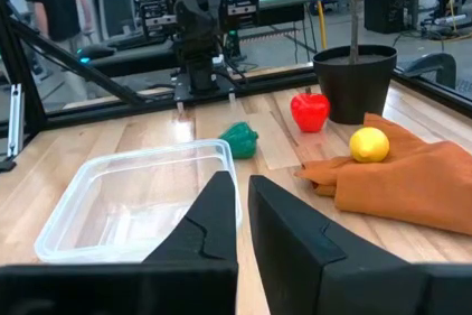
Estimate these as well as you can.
Report fingertip-to-orange cloth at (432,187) range. A rough figure will do.
=> 30 cm.
Report fingertip-to-red pepper range. A rough figure will do.
=> 45 cm.
